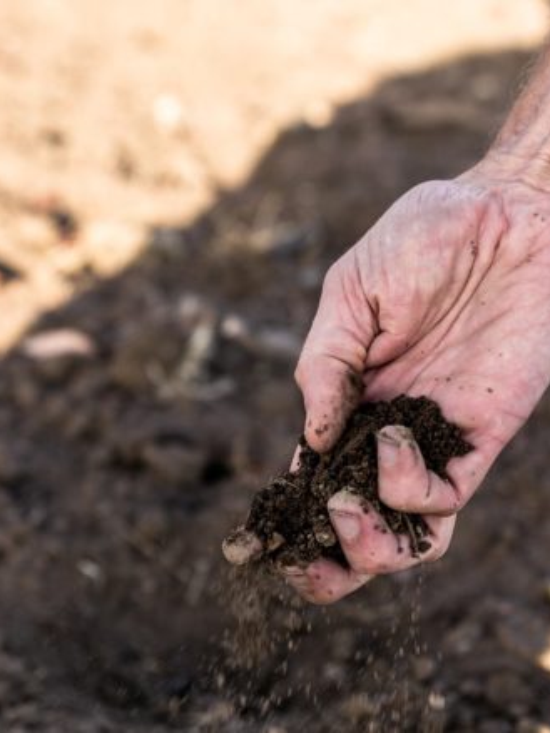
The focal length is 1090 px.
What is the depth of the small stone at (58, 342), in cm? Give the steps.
Edges: (21, 346), (94, 341)
Physical size ~ 18.8 cm
Size in pixels = sqrt((94 - 21)**2 + (346 - 341)**2) = 73 px
Distance from the camera = focal length * physical size / size in pixels = 1090 * 18.8 / 73 = 280.7 cm
